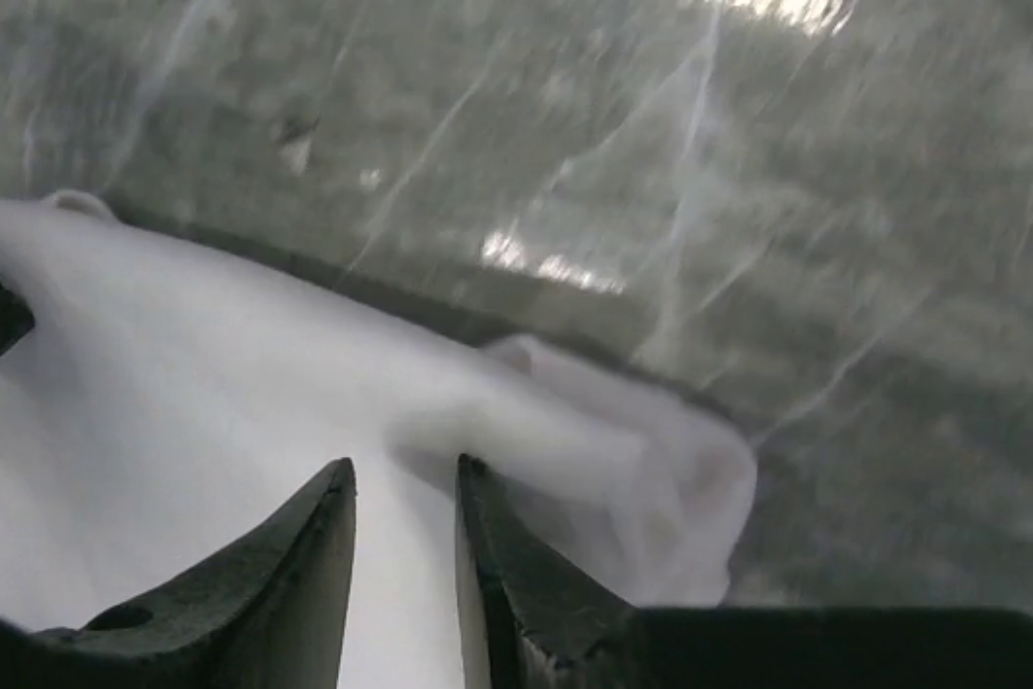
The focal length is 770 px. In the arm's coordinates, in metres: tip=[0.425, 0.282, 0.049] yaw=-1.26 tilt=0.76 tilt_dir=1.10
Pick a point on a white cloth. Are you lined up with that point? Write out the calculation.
White cloth: pixel (183, 382)
Going straight down, the gripper lands at: (432, 459)
Gap right in the image ≈ -0.079 m
Gap up in the image ≈ 0.000 m
Image right, in the arm's axes = (cos(yaw), sin(yaw)) = (cos(-1.26), sin(-1.26)) = (0.306, -0.952)
Image up, in the arm's axes = (-sin(yaw), cos(yaw)) = (0.952, 0.306)
Move = gap right × image right + gap up × image up = -0.079 × (0.306, -0.952) + 0.000 × (0.952, 0.306) = (-0.024, 0.075) m
Goal = tip + move = (0.425, 0.282) + (-0.024, 0.075) = (0.401, 0.357) m
Distance to move = √((-0.024)² + 0.075²) = 0.079 m
Lined up (within 0.02 m)? 0.079 ≥ 0.02, so no
